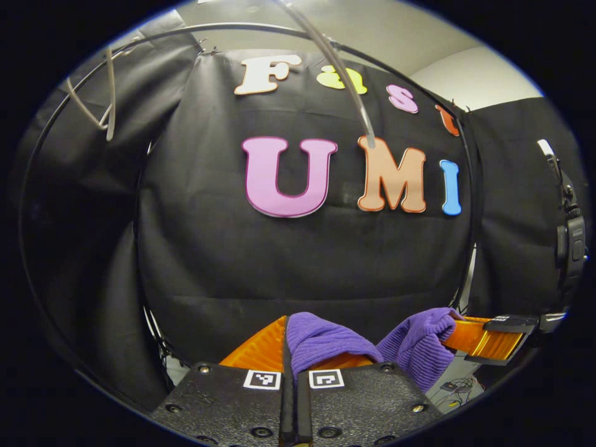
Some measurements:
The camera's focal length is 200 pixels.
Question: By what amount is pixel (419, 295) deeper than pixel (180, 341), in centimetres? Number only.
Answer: 14.4

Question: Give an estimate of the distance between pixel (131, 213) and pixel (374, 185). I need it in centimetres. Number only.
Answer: 76.0

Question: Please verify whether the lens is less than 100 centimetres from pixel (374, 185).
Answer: Yes.

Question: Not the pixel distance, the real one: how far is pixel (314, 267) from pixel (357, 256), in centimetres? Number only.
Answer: 14.1

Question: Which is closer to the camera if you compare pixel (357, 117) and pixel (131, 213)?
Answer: pixel (131, 213)

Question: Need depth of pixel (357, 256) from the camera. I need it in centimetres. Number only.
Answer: 58.5

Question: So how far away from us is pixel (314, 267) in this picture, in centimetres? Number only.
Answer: 56.1

